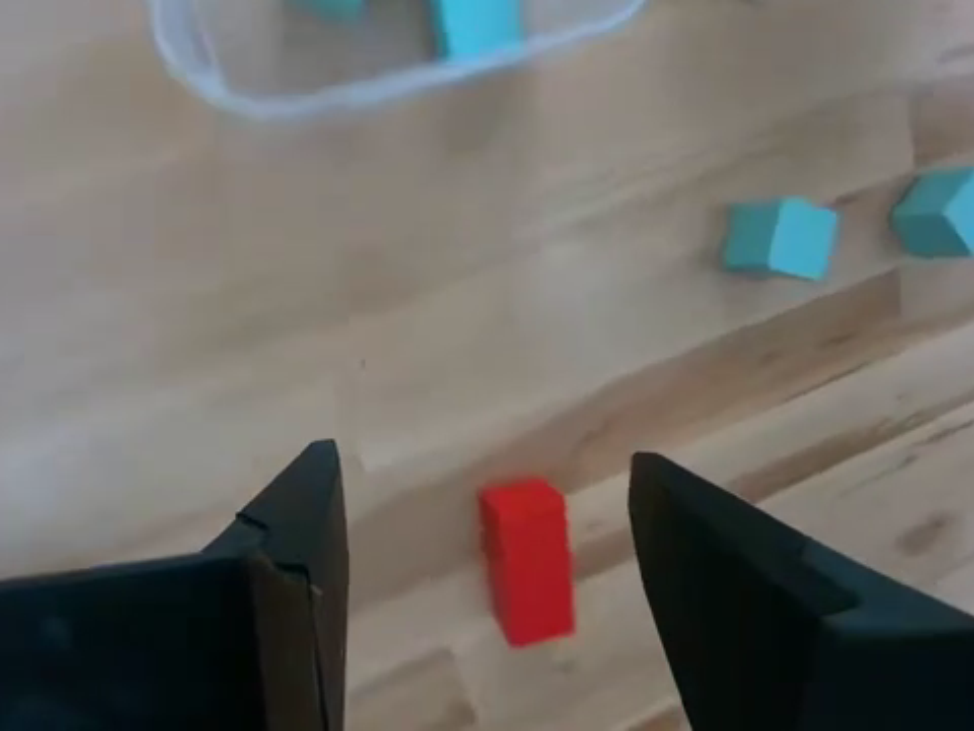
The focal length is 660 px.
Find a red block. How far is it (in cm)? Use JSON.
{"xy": [526, 563], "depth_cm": 26.6}
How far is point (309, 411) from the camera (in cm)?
25.9
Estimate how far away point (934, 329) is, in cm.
34.1
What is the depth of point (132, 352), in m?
0.238
